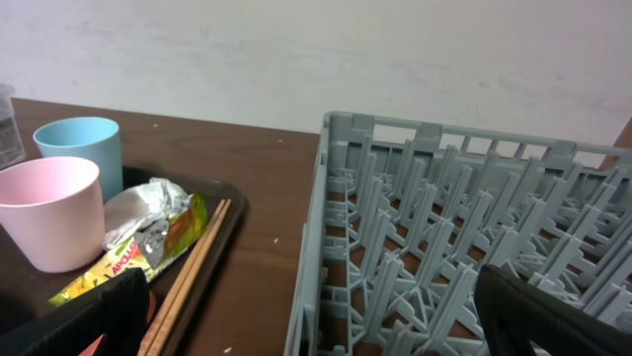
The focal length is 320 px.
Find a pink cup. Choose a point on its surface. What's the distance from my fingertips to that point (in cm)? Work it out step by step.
Where the fingertips would meet: pixel (312, 294), depth: about 9.5 cm
Pink cup: pixel (44, 211), depth: about 23.4 cm
Forward = object depth - fingertip depth = 23.4 - 9.5 = 13.9 cm
Right of the fingertips: about -19.8 cm
Down from the fingertips: about -0.9 cm
Distance = sqrt(forward^2 + right^2 + down^2) = sqrt(13.9^2 + (-19.8)^2 + (-0.9)^2) = 24.2 cm
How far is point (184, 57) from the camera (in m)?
0.558
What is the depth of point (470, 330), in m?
0.088
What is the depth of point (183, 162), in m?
0.474
